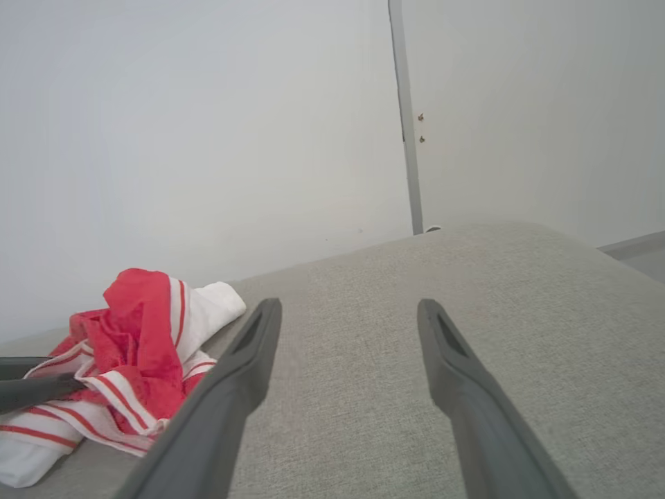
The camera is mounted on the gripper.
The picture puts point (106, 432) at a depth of 23.8 cm.
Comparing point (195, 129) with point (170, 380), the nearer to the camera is point (170, 380).
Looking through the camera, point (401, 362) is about 26.1 cm away.
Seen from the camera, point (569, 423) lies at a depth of 19.7 cm.
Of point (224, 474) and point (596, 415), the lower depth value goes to point (224, 474).
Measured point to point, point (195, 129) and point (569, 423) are 55.4 cm apart.
